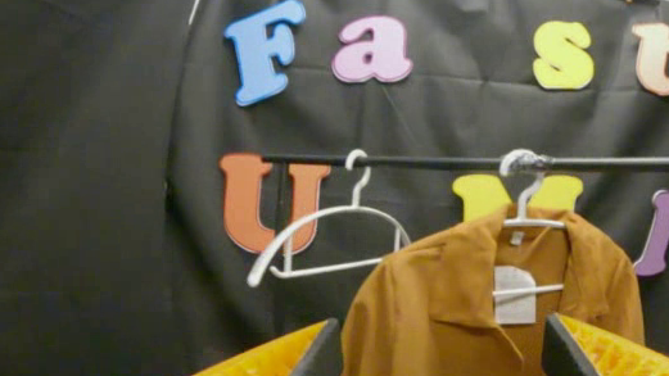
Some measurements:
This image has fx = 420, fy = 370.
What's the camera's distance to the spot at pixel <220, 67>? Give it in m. Roughly 1.125 metres.
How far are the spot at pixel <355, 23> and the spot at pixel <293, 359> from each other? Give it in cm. The distance is about 108.9 centimetres.
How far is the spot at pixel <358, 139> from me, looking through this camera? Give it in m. Its depth is about 1.042 metres.
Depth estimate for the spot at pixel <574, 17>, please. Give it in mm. Estimated at 923 millimetres.
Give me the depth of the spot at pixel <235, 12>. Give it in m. Depth: 1.138 metres.
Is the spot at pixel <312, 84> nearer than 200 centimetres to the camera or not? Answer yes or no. yes
